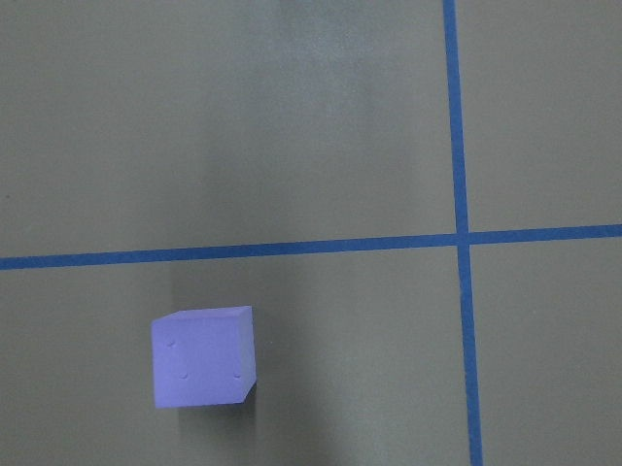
At what distance from the camera does point 305,418 appear? Report lengths in centimeters.
36.4 centimetres.
Give the pixel coordinates of a purple block.
201,357
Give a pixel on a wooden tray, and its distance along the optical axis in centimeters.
No wooden tray in view, so I can't say.
